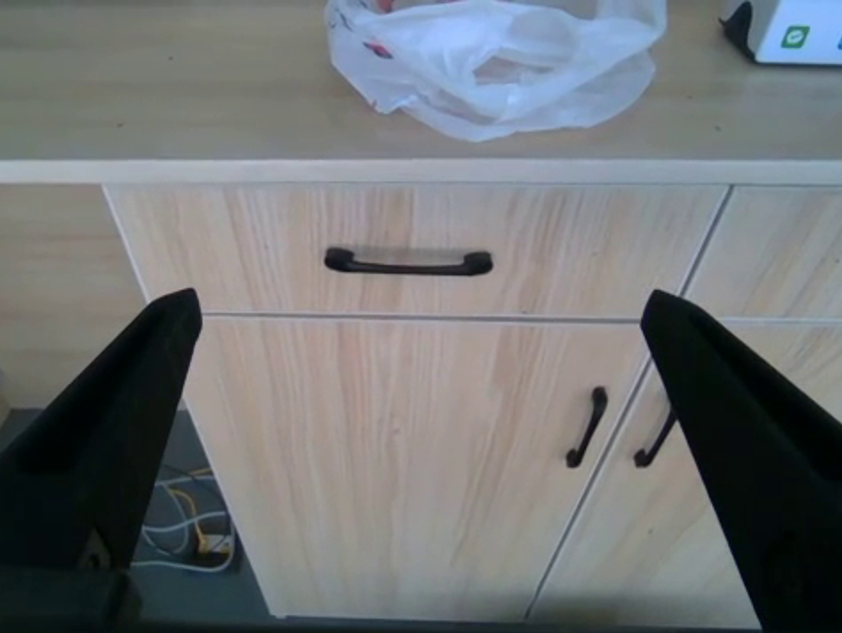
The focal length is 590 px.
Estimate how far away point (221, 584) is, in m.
1.124
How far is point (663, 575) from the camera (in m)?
0.893
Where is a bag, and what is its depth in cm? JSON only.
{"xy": [492, 68], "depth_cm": 36.9}
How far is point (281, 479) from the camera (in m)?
0.679
